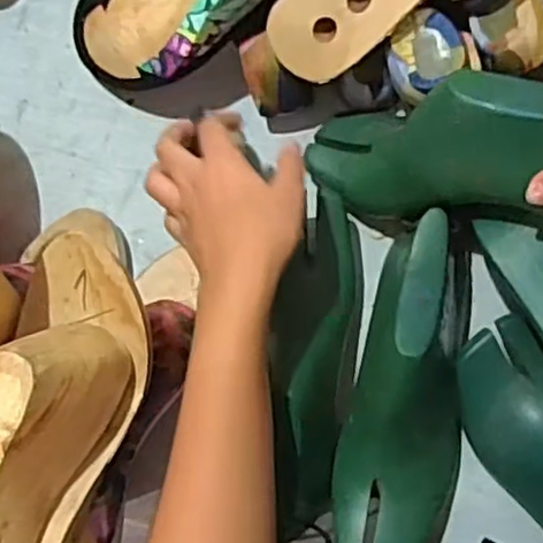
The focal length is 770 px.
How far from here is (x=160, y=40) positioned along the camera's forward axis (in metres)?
0.55

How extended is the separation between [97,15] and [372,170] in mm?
224

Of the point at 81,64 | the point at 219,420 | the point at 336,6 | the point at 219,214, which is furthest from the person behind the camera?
the point at 81,64

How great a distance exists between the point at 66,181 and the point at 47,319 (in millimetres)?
181

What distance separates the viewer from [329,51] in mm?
518

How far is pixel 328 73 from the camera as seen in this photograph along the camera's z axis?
1.726 feet

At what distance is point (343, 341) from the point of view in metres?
0.53

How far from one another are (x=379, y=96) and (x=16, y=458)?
0.35m

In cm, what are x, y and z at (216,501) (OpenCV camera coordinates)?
(-2.8, 11.9, 38.9)

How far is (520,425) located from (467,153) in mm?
178

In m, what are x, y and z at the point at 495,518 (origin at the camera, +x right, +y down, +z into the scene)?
(0.159, 0.175, 0.525)

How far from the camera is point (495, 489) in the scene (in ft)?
1.74

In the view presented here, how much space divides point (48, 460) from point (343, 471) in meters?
0.20

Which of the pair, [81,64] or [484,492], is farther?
[81,64]

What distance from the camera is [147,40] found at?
21.83 inches

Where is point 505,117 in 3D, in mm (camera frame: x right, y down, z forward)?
(131, -85, 436)

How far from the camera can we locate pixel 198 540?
378mm

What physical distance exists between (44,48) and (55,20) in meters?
0.03

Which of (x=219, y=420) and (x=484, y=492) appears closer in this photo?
(x=219, y=420)

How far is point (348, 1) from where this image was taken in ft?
1.65

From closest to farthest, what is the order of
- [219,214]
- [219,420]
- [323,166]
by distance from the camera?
[219,420] < [219,214] < [323,166]

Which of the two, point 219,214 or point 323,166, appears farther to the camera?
point 323,166

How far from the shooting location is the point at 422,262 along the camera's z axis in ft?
1.58
